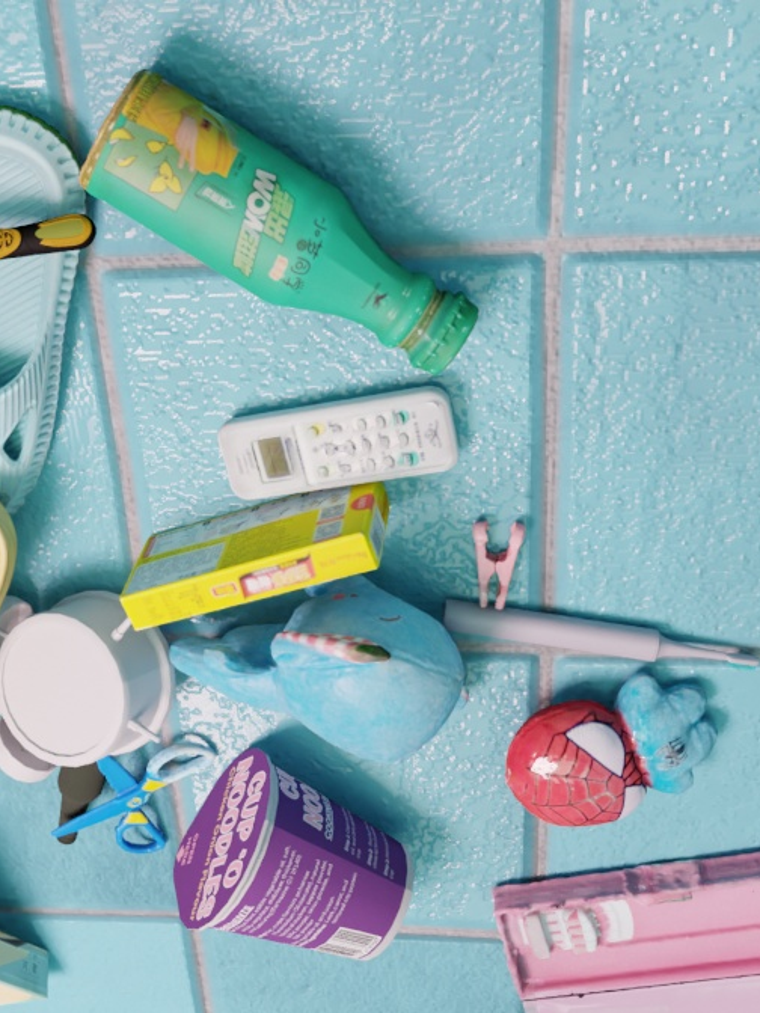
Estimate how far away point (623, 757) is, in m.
0.82
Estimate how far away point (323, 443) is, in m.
0.77
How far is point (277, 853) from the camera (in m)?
0.85
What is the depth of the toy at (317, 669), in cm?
82.3
